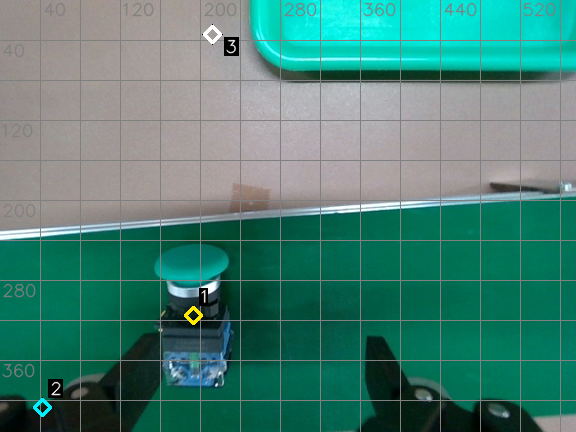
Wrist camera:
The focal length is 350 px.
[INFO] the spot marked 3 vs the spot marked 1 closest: the spot marked 1
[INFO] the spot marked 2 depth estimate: 10.6 centimetres
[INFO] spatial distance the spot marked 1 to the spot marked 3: 19.5 centimetres
